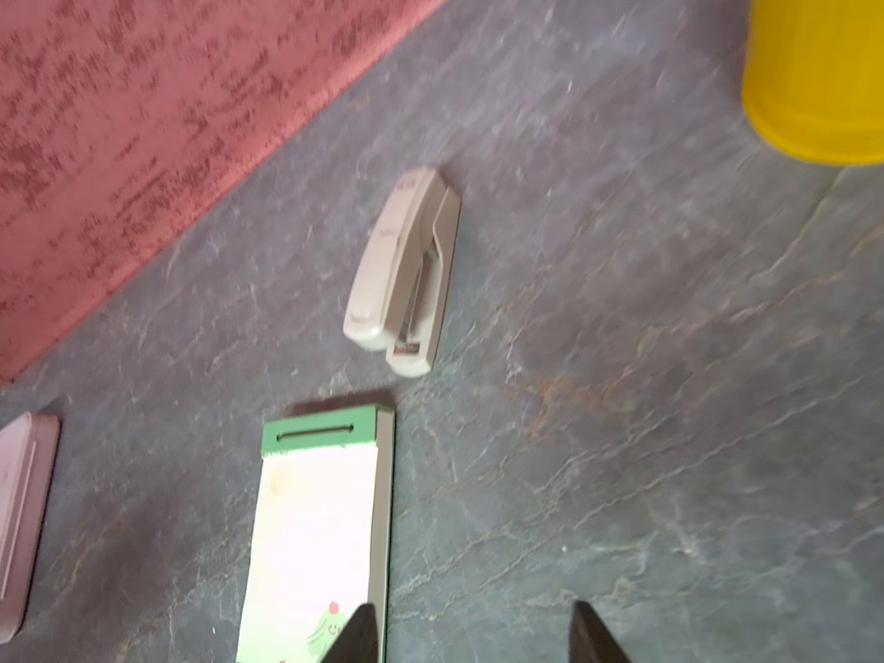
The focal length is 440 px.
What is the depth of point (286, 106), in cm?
39.5
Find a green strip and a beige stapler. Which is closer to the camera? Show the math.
Green strip: at (346, 426), depth ~ 24.3 cm
Beige stapler: at (394, 315), depth ~ 21.6 cm
Depths: 21.6 < 24.3
Answer: beige stapler
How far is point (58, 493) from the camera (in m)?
0.435
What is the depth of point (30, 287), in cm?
50.3
